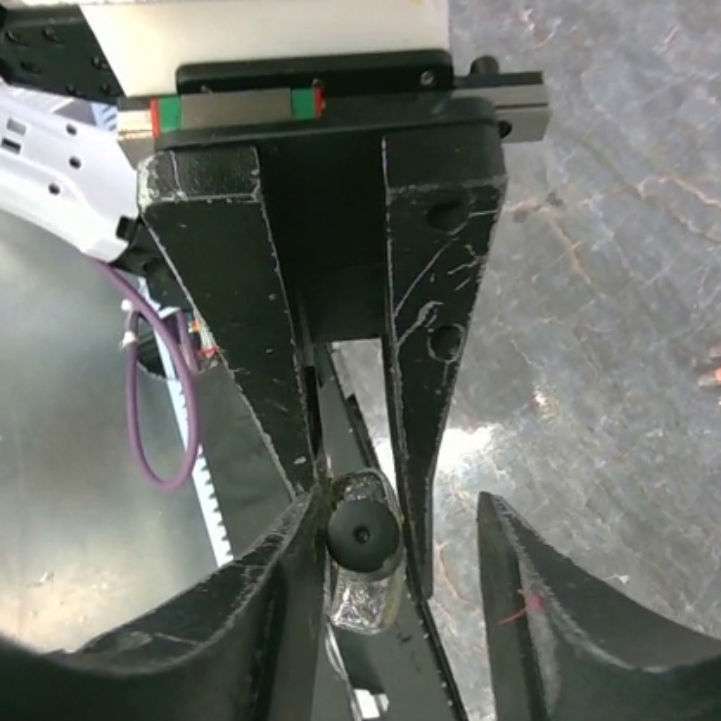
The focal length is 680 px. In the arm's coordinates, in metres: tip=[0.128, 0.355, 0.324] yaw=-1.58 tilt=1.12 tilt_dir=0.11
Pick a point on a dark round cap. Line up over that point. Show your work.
Dark round cap: pixel (363, 528)
Going straight down, the gripper lands at: (420, 518)
Gap right in the image ≈ -0.011 m
Gap up in the image ≈ -0.002 m
Image right, in the arm's axes = (cos(yaw), sin(yaw)) = (cos(-1.58), sin(-1.58)) = (-0.009, -1.000)
Image up, in the arm's axes = (-sin(yaw), cos(yaw)) = (1.000, -0.009)
Move = gap right × image right + gap up × image up = -0.011 × (-0.009, -1.000) + (-0.002) × (1.000, -0.009) = (-0.002, 0.011) m
Target = tip + move = (0.128, 0.355) + (-0.002, 0.011) = (0.126, 0.366) m
Length of the move = √((-0.002)² + 0.011²) = 0.011 m
Lined up to begin with (within 0.02 m)? 0.011 < 0.02, so yes
